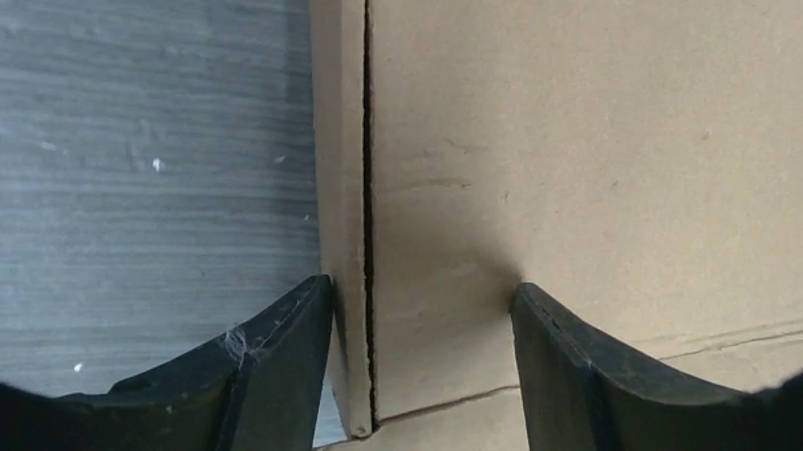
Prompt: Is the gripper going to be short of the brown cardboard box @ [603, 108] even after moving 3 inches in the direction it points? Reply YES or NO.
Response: NO

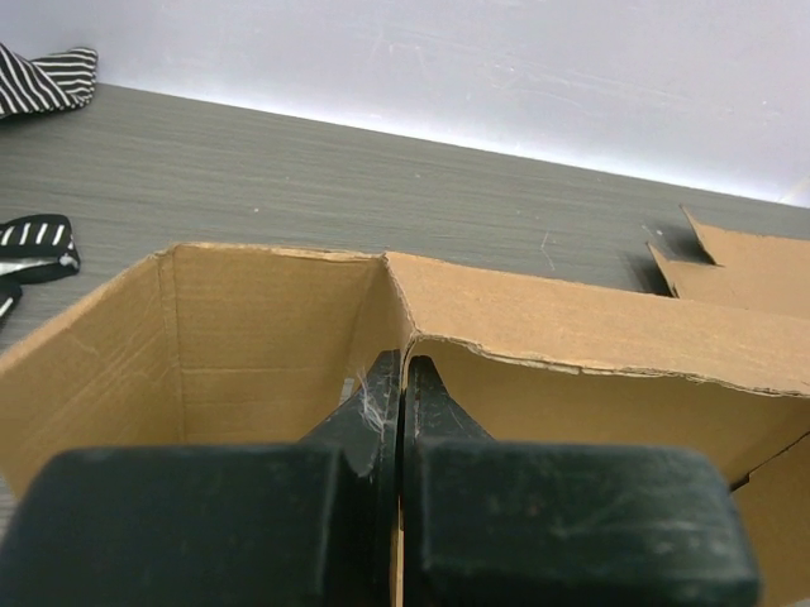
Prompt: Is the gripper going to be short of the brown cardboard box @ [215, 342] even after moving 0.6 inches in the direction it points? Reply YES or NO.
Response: YES

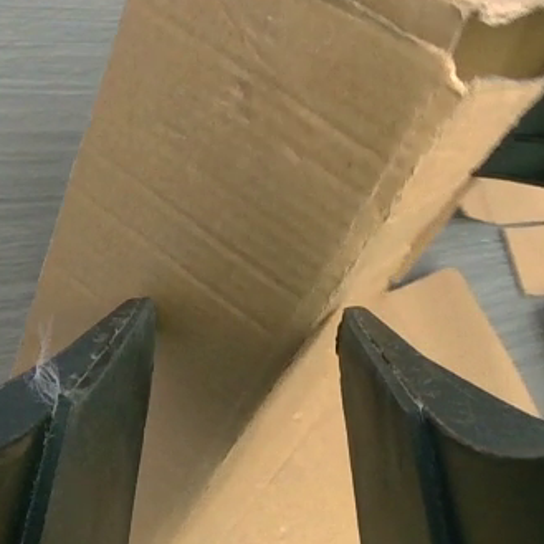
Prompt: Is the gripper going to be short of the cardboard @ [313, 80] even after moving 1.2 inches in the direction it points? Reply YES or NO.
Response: NO

